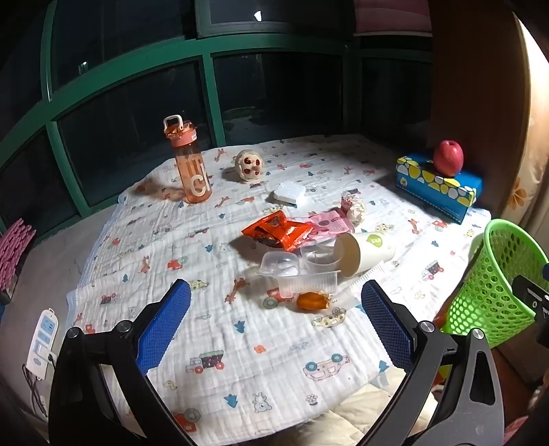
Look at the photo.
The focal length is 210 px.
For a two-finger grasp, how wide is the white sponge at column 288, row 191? 2.6 inches
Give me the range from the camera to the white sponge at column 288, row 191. 19.1 inches
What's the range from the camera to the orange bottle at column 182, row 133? 16.4 inches
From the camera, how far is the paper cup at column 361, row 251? 10.3 inches
